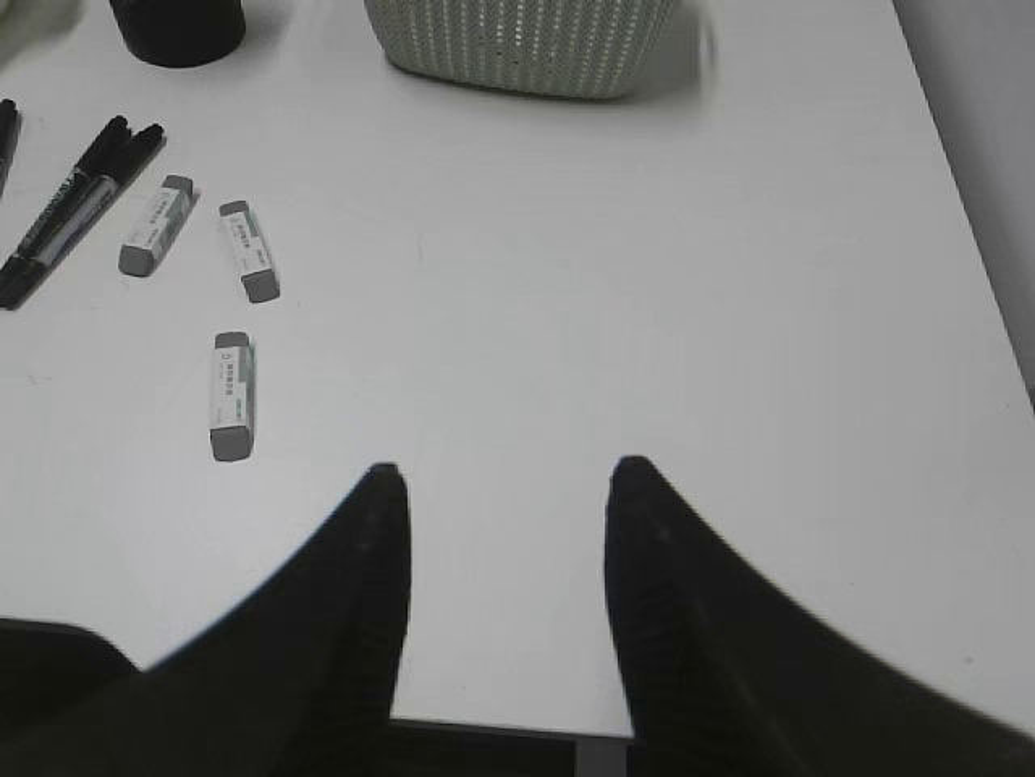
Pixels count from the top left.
Question: Please work out how wide one of the erasers is. In inches, please.
Answer: It measures about 0.7 inches.

